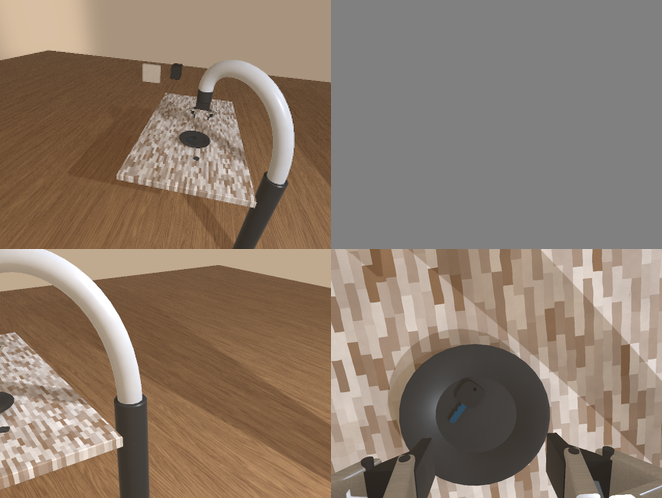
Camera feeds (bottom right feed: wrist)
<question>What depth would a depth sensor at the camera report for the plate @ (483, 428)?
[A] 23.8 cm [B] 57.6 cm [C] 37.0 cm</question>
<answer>[A] 23.8 cm</answer>
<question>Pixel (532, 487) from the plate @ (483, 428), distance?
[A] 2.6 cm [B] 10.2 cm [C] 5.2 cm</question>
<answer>[B] 10.2 cm</answer>
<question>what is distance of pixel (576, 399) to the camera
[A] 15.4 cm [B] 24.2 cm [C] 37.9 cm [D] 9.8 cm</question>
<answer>[B] 24.2 cm</answer>
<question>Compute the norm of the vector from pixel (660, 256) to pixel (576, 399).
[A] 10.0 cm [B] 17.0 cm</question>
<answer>[B] 17.0 cm</answer>
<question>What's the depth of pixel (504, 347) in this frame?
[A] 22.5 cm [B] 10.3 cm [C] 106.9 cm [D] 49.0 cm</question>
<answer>[A] 22.5 cm</answer>
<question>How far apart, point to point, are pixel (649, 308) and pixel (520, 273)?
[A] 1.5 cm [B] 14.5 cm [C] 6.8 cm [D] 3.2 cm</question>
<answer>[B] 14.5 cm</answer>
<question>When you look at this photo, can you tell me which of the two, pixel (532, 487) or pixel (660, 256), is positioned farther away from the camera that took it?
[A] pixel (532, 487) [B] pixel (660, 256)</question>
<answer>[A] pixel (532, 487)</answer>
